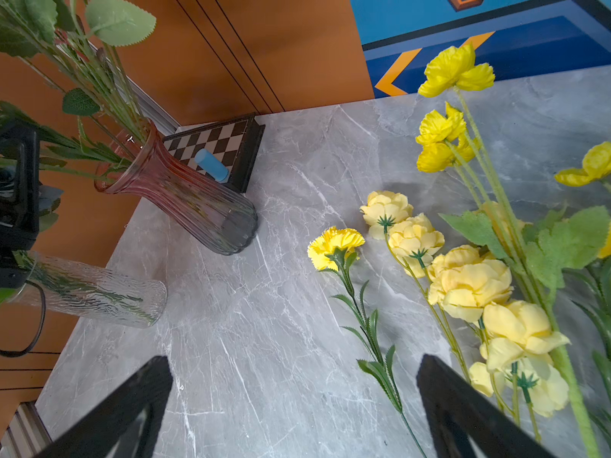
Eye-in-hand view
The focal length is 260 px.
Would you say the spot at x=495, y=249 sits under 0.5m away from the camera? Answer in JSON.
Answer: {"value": true}
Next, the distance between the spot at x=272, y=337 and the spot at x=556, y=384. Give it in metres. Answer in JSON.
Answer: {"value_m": 0.282}
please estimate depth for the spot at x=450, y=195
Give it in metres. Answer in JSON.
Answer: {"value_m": 0.326}
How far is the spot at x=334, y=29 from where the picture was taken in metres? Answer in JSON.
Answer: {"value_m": 0.381}
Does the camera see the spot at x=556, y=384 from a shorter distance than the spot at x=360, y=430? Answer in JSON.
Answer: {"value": true}
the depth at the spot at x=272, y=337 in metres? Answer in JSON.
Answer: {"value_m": 0.357}
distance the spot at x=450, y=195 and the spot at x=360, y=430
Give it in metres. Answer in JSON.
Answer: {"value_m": 0.270}
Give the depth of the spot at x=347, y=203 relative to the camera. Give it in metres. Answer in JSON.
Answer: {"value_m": 0.387}
